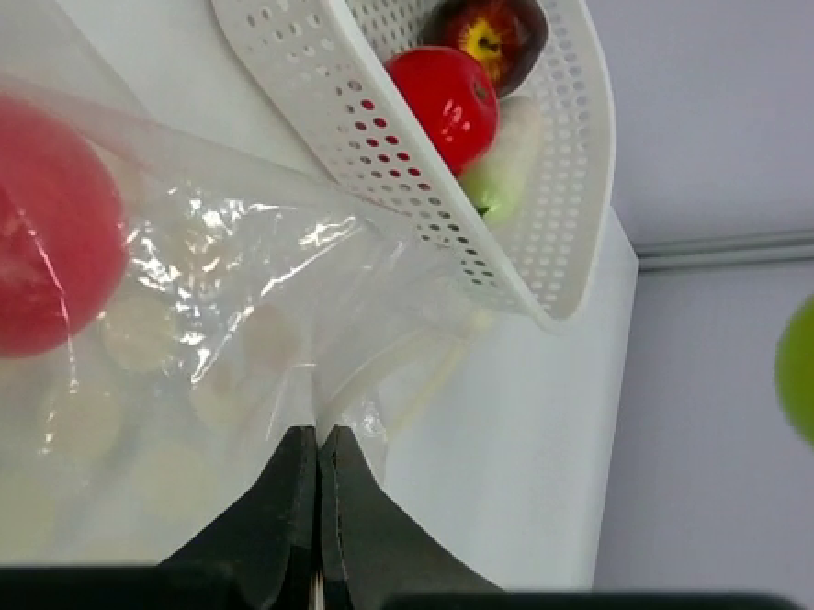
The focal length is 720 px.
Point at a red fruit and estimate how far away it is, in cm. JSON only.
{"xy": [445, 87], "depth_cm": 38.8}
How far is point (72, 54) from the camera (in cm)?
28.6
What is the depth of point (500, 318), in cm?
58.7
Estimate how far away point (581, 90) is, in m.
0.542
